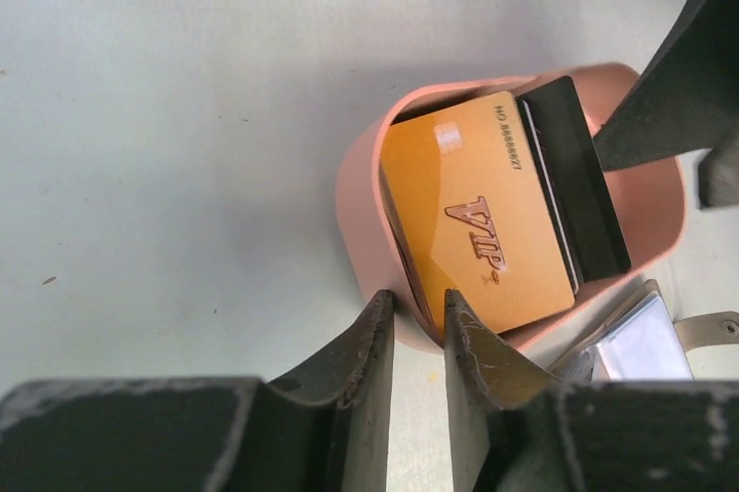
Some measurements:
Please tell me how long the dark card at (x=576, y=174) is. Measure in cm. Number only. -> 8.3
Check whether the dark card at (x=576, y=174) measures more than 1 centimeter from side to side. -> Yep
What's the z-distance of the dark card at (x=576, y=174) from the camera? Measure in cm. Number only. -> 17.9
What's the spatial distance between the yellow-orange VIP card at (x=480, y=227) and the dark card at (x=576, y=174)? Measure in cm. Number only. -> 4.8
